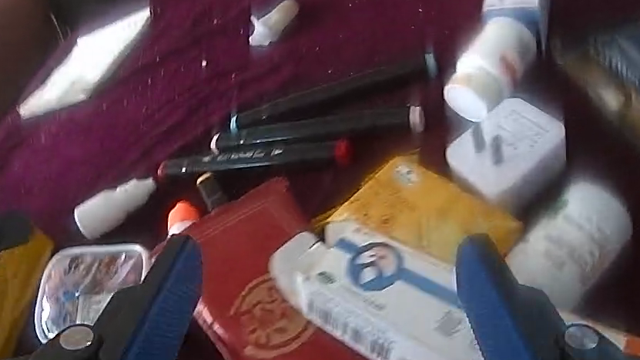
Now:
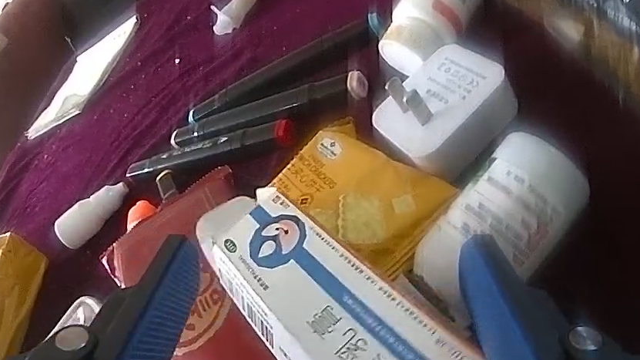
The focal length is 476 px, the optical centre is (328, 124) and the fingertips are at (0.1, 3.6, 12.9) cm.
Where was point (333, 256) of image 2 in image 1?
[440, 271]
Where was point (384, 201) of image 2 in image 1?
[462, 226]
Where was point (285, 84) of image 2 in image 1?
[340, 106]
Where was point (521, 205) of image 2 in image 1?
[590, 239]
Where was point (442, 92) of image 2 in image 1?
[511, 139]
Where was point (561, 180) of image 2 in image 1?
[617, 222]
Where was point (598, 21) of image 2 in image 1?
[636, 96]
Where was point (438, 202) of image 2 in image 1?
[508, 230]
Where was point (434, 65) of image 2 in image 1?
[502, 114]
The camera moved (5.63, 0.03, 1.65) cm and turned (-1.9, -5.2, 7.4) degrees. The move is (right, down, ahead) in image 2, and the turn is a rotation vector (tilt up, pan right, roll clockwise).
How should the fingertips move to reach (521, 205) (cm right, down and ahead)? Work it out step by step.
Same point in image 1: (590, 239)
Lens distortion: too large to triangulate
Estimated depth ≈ 12.2 cm
Right of the camera ≈ 5.3 cm
Down from the camera ≈ 2.2 cm
Offset = (right, down, depth) − fingertips = (5.3, 2.2, 12.2) − (0.1, 3.6, 12.9) = (5.2, -1.4, -0.7) cm
Between the fingers? no
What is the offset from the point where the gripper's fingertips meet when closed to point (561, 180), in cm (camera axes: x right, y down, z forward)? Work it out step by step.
Same point in image 1: (617, 222)
Lens distortion: too large to triangulate
Estimated depth ≈ 12.1 cm
Right of the camera ≈ 6.5 cm
Down from the camera ≈ 1.6 cm
Offset = (right, down, depth) − fingertips = (6.5, 1.6, 12.1) − (0.1, 3.6, 12.9) = (6.4, -2.0, -0.8) cm
Between the fingers? no
